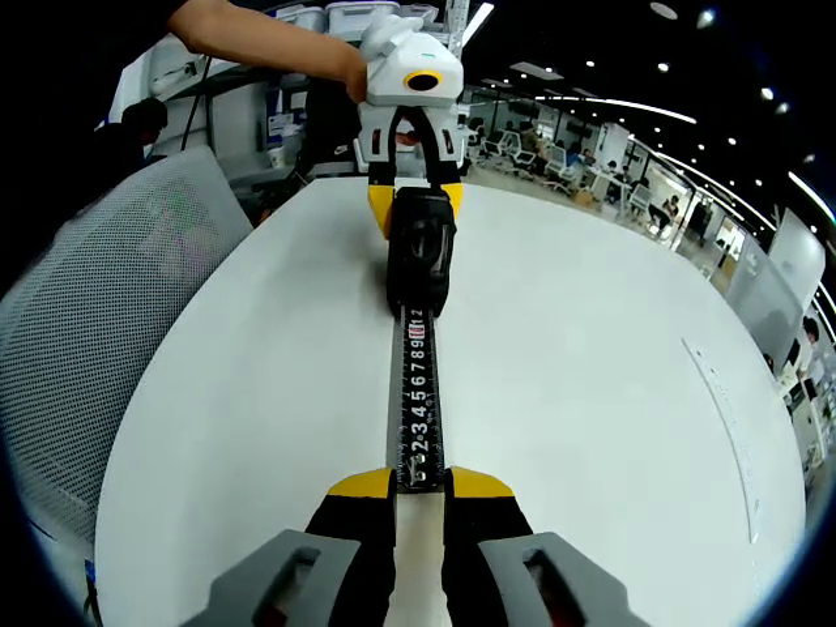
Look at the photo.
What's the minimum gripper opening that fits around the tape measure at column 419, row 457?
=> about 2.1 cm
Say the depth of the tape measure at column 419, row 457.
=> about 12.4 cm
